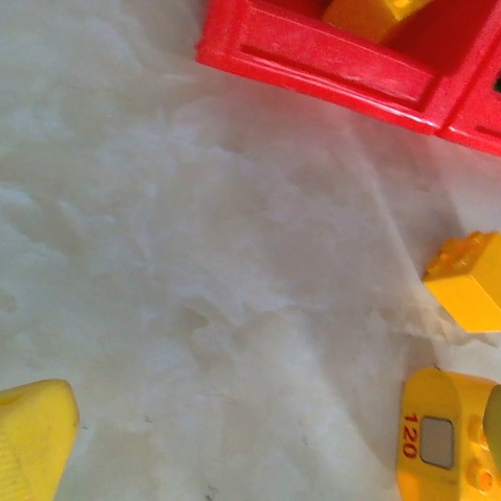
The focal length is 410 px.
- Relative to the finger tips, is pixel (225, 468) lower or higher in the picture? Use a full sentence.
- Pixel (225, 468) is lower in the picture.
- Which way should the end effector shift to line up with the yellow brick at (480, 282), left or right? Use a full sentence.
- Aligning the TCP with the yellow brick at (480, 282) requires a shift to the right.
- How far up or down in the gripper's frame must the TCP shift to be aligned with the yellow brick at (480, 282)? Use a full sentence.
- In the tool frame, the vertical correction needed to align with the yellow brick at (480, 282) is 0.023 m down.
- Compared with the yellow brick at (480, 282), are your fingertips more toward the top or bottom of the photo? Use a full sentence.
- The fingertips are nearer the bottom of the photo than the yellow brick at (480, 282).
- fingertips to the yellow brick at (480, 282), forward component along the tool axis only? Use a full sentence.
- Projected onto the approach axis, the distance from the fingertips to the yellow brick at (480, 282) comes to 0.095 m.
